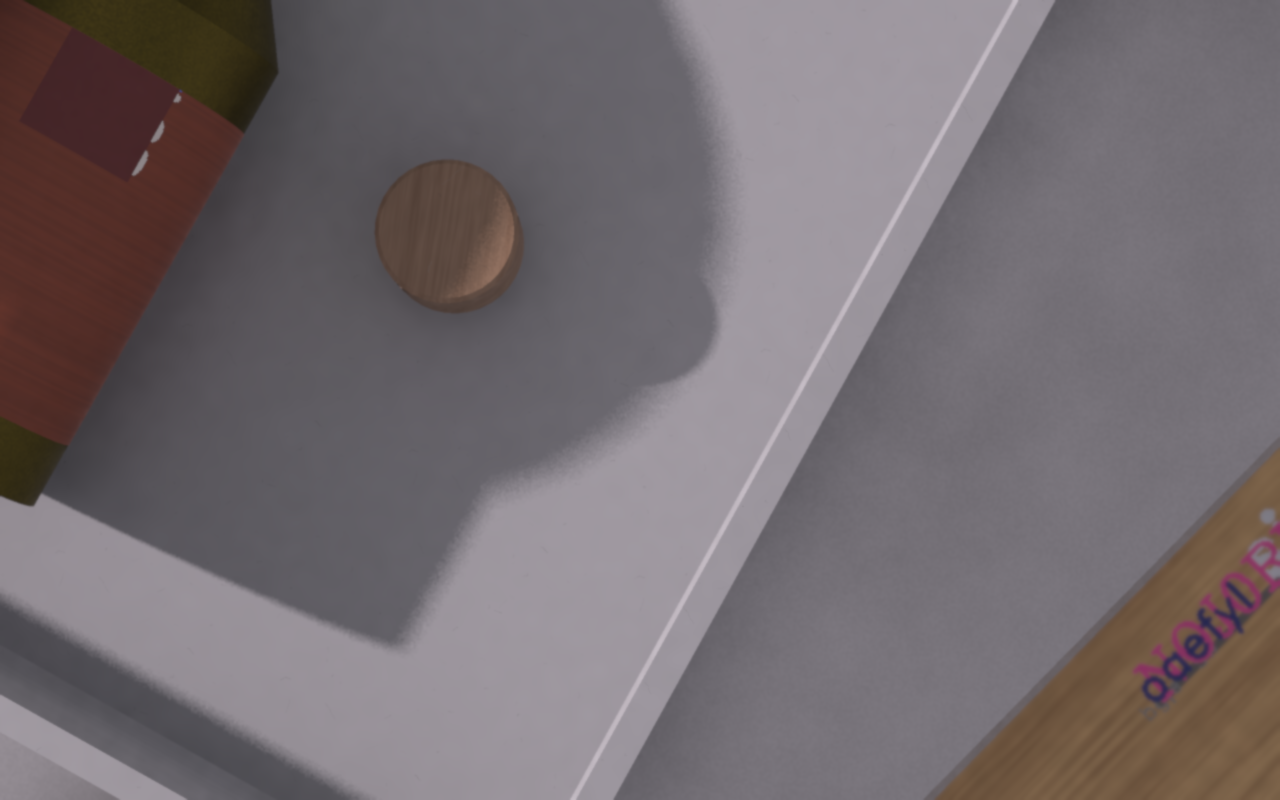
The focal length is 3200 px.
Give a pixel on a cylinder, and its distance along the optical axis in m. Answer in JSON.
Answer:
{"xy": [449, 236], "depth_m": 0.686}

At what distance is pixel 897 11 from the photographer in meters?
0.719

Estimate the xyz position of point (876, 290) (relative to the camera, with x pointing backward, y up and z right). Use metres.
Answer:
(-0.644, 0.022, 0.048)

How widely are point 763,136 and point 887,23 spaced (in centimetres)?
3.8

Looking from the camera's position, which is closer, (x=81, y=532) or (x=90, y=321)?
(x=90, y=321)

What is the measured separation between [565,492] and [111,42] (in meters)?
0.145

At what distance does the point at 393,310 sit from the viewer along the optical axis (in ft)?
2.349

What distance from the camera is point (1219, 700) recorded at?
153.0cm

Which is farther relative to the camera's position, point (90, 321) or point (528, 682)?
point (528, 682)

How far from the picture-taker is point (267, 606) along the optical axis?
2.338 feet

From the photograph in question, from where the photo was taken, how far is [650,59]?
0.719m

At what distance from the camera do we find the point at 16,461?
26.12 inches

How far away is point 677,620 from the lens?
25.21 inches

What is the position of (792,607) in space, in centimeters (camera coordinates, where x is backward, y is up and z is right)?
(-71.5, -4.6, 3.4)

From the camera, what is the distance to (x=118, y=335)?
675 mm

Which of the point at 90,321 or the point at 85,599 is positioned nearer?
the point at 90,321

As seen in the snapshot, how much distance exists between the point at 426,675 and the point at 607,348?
83 millimetres

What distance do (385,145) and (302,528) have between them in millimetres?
88
